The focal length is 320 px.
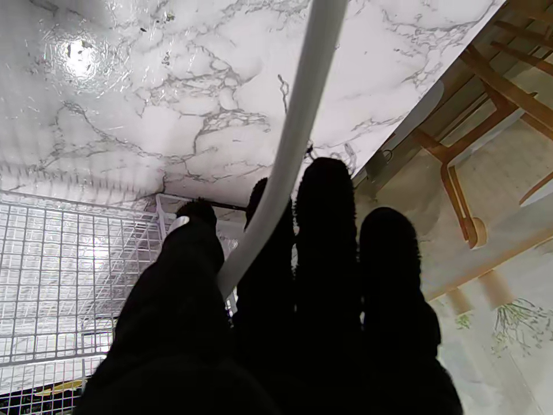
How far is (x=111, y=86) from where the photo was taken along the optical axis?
23.4cm

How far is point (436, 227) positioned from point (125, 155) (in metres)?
0.50

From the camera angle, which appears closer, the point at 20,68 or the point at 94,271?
the point at 20,68

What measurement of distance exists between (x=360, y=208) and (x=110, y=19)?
0.61 meters

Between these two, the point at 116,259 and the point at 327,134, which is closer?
the point at 327,134

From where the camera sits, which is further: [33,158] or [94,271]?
[94,271]

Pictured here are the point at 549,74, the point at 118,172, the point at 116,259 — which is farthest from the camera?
the point at 549,74

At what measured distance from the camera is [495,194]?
19.00 inches

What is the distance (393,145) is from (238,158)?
1.438 feet

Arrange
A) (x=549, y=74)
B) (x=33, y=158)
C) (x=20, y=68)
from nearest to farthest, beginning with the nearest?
(x=20, y=68) → (x=33, y=158) → (x=549, y=74)

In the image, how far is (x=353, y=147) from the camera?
394mm

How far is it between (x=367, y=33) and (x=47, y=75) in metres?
0.25

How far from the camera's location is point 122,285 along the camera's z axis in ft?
1.53

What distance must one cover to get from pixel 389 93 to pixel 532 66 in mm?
295

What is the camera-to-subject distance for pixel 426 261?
1.835 feet

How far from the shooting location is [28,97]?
219 millimetres

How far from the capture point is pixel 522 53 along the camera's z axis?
49.5 centimetres

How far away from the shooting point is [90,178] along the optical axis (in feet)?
0.97

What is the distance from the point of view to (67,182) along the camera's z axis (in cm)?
28.9

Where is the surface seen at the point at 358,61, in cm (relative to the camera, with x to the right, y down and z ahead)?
(7.3, -13.2, 29.4)

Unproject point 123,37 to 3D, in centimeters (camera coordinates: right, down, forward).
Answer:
(-10.3, -11.5, 21.2)

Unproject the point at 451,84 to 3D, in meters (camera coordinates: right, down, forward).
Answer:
(0.316, -0.222, 0.591)

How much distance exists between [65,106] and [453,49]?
13.89 inches
